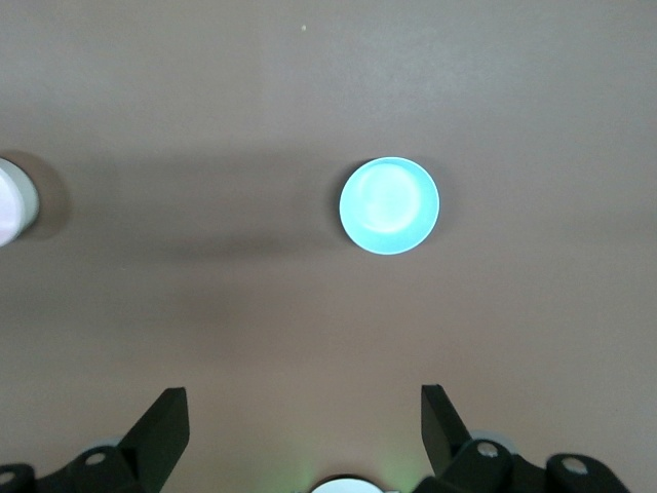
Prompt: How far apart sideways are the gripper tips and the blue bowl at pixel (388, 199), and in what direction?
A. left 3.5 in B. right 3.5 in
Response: B.

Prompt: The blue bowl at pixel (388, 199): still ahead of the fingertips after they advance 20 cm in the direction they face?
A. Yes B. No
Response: A.

